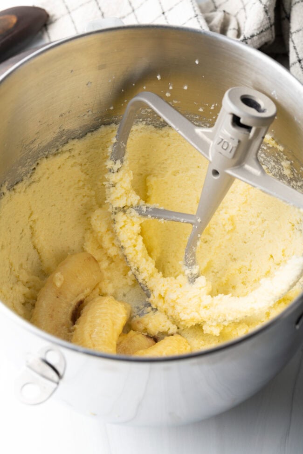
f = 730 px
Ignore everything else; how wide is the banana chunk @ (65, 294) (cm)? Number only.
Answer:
3
